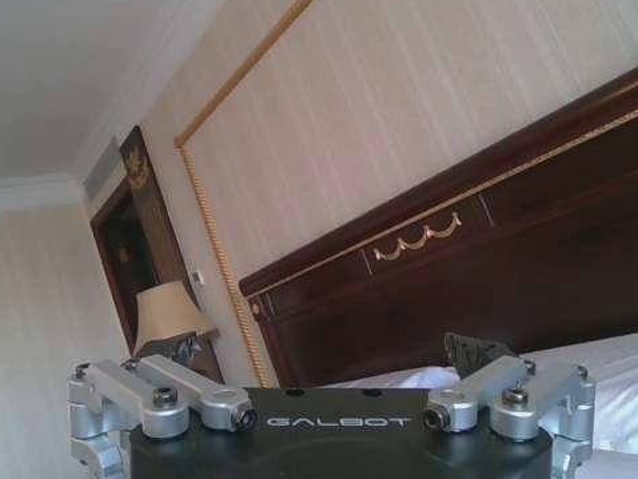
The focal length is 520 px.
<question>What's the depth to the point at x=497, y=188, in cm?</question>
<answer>138.4 cm</answer>
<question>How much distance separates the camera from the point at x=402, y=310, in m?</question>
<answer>1.705 m</answer>
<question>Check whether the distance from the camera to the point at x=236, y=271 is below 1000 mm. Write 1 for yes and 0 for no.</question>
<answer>0</answer>
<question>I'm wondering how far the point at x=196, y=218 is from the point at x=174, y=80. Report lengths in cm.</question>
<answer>69.9 cm</answer>
